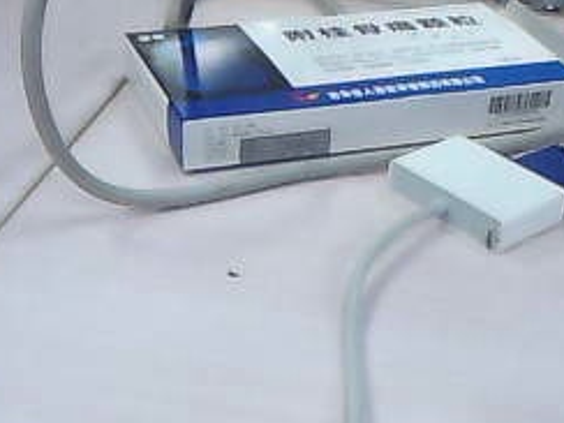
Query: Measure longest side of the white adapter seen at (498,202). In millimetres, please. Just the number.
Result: 62
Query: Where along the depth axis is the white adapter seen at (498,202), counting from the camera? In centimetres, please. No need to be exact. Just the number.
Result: 39
